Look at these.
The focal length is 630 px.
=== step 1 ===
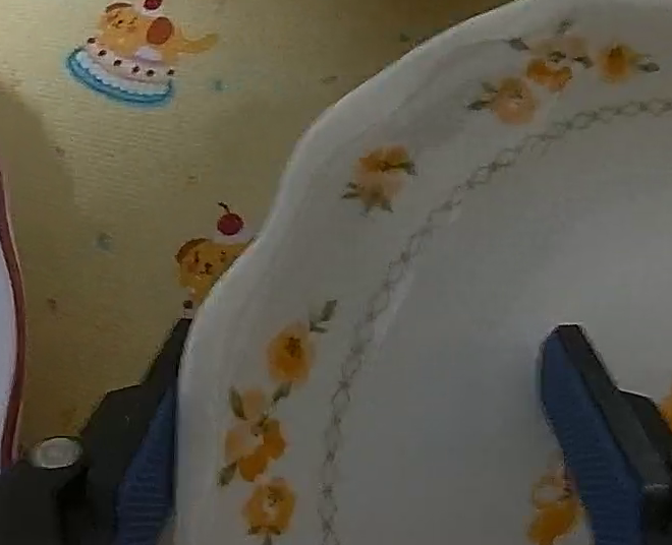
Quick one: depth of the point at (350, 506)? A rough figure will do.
It's about 0.11 m away.
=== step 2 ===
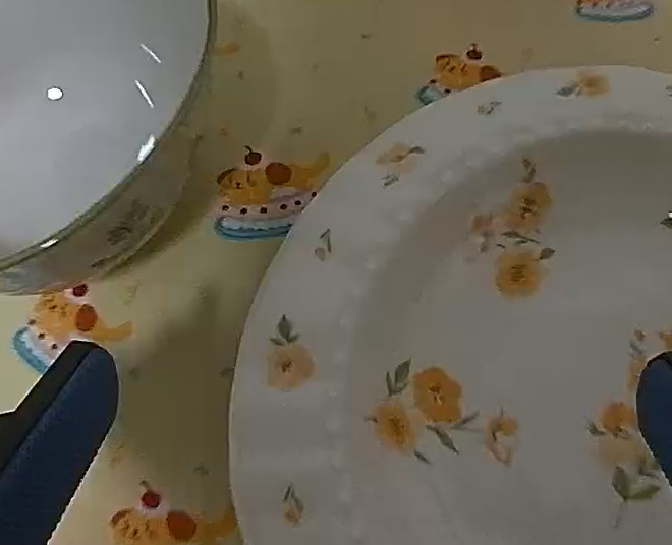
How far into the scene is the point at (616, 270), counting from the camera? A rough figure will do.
Close to 0.17 m.
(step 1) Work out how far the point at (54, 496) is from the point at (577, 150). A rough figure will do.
0.12 m or so.
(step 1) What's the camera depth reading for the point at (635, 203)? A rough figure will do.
I'd estimate 0.13 m.
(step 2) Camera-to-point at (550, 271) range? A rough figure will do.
Somewhere near 0.18 m.
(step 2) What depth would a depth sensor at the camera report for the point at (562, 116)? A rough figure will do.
I'd say 0.17 m.
